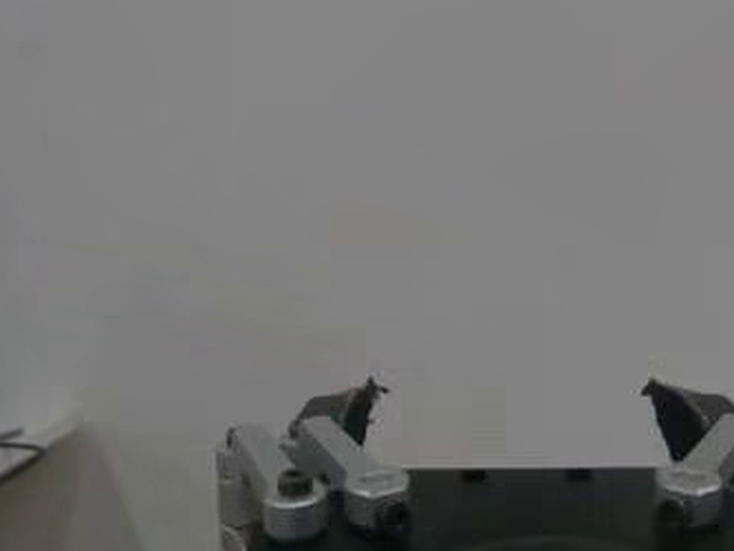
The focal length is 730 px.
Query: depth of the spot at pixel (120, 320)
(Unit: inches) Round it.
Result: 28 in
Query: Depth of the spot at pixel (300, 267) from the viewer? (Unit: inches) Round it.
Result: 27 in
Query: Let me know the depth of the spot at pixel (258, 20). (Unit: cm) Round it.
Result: 63 cm
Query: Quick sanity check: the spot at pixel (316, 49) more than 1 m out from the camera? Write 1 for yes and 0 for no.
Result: 0
